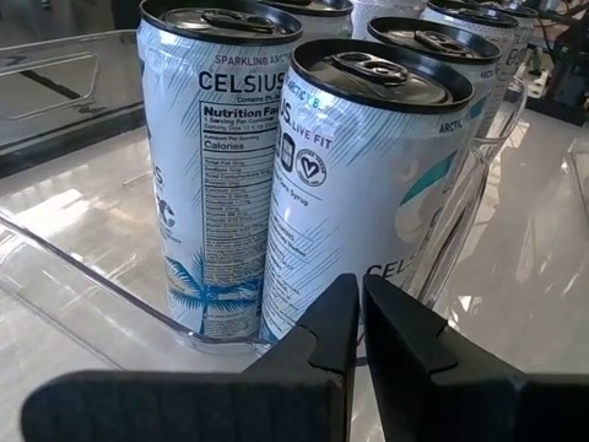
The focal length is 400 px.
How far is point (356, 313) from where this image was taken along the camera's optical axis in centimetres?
8.0

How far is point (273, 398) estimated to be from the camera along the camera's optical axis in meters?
0.035

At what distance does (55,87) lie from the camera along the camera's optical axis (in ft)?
0.997

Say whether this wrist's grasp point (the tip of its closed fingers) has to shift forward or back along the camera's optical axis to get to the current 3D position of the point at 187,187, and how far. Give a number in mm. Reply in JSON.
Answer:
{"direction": "forward", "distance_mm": 41}

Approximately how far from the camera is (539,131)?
1.640ft

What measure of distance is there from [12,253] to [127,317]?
0.089 meters

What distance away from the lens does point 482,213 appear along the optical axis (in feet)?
1.110

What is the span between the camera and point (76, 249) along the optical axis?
0.849 ft

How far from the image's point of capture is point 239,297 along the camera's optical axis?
18.5 centimetres

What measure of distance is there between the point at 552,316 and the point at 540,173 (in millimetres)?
218

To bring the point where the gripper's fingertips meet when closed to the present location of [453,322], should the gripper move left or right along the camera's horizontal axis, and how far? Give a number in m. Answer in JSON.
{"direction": "right", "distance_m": 0.080}

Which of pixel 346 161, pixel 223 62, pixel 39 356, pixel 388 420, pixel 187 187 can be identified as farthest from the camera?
pixel 39 356

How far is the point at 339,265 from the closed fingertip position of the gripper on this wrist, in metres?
0.017

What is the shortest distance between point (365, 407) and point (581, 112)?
1.869 ft

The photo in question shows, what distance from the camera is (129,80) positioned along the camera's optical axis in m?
0.364

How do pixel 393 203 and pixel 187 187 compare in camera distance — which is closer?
pixel 393 203

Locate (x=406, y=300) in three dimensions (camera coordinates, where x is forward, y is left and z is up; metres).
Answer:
(0.085, -0.025, -0.017)

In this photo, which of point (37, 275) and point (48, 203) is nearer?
point (37, 275)

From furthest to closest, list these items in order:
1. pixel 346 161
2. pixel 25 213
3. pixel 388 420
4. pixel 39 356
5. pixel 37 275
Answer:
pixel 25 213, pixel 37 275, pixel 39 356, pixel 346 161, pixel 388 420

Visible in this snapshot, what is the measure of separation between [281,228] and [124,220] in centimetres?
19.1

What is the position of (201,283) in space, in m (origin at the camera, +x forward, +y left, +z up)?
(0.177, 0.040, -0.027)

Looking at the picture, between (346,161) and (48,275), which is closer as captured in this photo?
(346,161)

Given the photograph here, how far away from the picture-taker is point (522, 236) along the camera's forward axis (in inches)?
12.48

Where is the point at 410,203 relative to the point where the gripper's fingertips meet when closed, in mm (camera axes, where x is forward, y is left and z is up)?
(2, -13, 25)

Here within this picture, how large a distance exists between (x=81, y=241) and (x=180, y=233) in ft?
0.440

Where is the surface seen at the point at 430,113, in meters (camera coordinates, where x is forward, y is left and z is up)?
(0.095, -0.033, 0.026)

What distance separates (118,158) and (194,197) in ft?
0.735
